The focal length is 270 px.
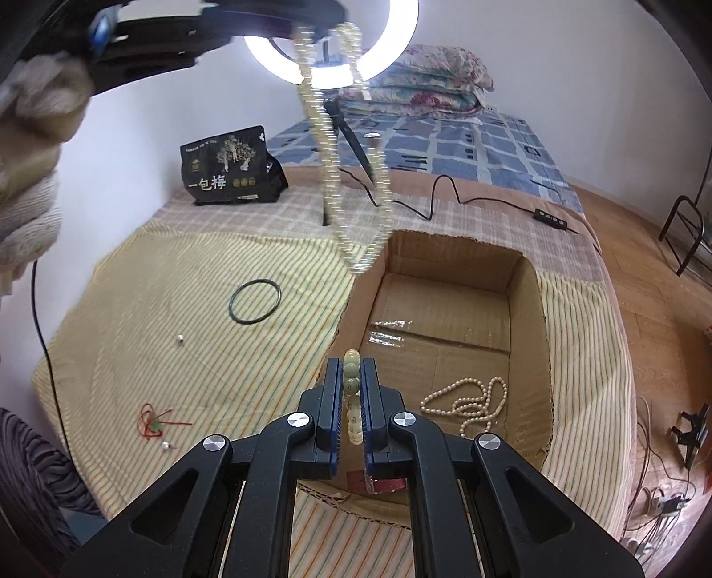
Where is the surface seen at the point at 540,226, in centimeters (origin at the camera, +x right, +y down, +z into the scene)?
(32.0, -11.6, 37.2)

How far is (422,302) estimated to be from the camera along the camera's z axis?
0.293 meters

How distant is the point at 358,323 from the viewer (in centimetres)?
25.5

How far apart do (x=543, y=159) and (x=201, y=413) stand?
3.376 feet

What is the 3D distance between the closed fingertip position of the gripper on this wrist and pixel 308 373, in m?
0.142

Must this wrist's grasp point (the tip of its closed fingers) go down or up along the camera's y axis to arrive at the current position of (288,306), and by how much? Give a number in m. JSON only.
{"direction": "up", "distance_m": 0.024}

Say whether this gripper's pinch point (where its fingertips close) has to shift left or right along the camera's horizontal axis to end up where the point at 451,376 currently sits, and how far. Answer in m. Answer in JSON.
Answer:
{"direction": "right", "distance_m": 0.094}

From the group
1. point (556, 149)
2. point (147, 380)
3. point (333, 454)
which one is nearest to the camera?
point (333, 454)

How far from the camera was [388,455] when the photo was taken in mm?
65

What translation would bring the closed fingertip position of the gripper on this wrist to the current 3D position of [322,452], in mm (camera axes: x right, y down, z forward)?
(-9, 6, -64)

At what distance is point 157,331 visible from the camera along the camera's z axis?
0.312 m

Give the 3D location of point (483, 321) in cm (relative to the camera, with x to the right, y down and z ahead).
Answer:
(14.2, 2.8, 26.7)

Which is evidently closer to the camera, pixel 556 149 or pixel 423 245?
pixel 423 245

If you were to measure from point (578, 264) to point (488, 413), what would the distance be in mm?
293

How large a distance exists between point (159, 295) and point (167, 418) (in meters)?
0.207

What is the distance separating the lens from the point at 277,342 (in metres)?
0.287

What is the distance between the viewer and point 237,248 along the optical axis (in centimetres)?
40.2

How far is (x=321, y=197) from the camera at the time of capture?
0.479 metres

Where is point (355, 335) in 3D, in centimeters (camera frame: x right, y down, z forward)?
(0.5, 3.6, 25.1)

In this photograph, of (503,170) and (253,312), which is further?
(503,170)

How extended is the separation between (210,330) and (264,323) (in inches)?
2.99

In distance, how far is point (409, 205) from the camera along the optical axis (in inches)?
17.01

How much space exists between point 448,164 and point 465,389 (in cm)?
54.8

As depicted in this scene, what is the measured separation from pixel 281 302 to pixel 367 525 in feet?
0.848

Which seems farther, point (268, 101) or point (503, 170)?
point (268, 101)

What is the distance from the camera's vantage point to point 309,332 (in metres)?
0.291

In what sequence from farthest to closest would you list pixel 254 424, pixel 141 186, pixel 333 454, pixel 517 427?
pixel 141 186 → pixel 254 424 → pixel 517 427 → pixel 333 454
